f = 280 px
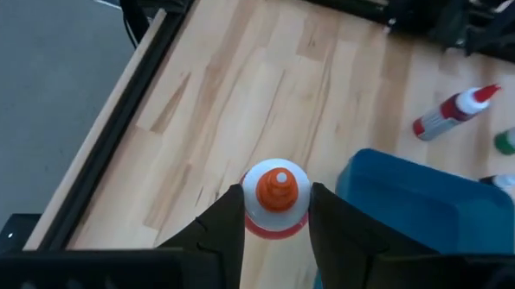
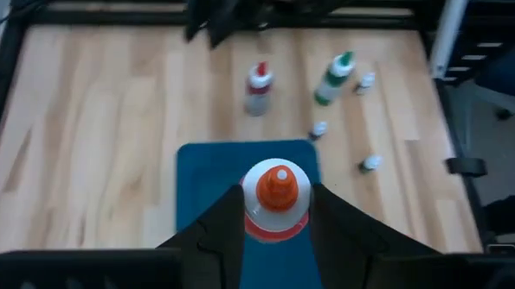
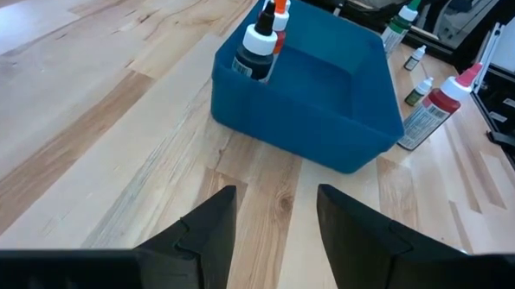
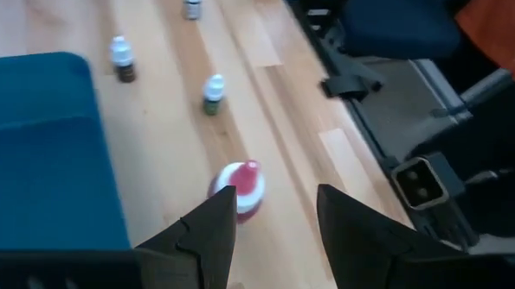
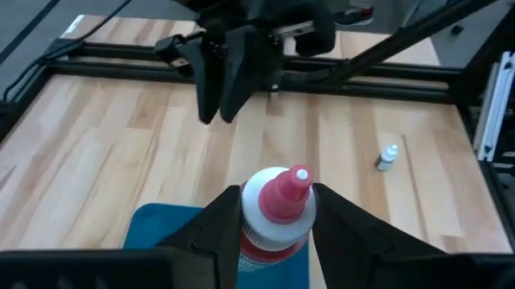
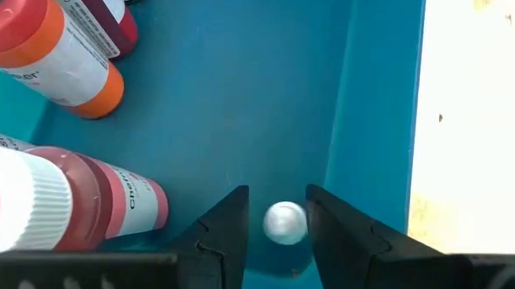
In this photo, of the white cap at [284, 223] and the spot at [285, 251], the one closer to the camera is the white cap at [284, 223].
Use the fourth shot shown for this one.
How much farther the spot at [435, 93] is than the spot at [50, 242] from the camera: 1.576 meters.
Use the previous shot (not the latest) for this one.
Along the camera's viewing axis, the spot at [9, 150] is 0.425 meters out.
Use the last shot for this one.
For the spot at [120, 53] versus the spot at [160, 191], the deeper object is the spot at [120, 53].
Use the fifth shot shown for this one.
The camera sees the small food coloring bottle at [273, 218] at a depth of 0.089 meters.
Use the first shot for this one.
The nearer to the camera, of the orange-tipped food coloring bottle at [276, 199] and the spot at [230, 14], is the orange-tipped food coloring bottle at [276, 199].
